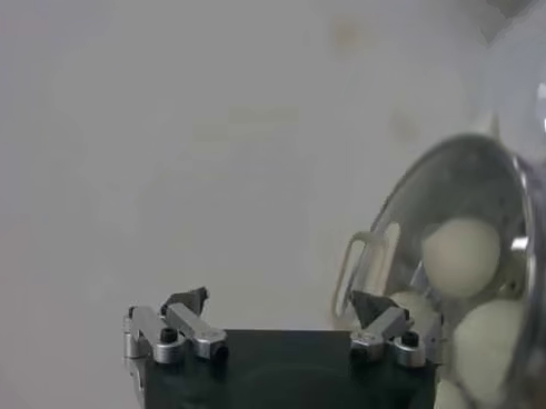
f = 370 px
Query: Camera-to-spot at (97, 126) range? Use cm.
Result: 68 cm
Query: What distance is the spot at (172, 80) from the camera at? Use cm.
Result: 72 cm
Query: Report the depth value at the spot at (161, 119). Use cm.
Result: 70 cm
Query: Estimate how far from the lens the spot at (266, 107) is. Use cm.
Result: 73 cm
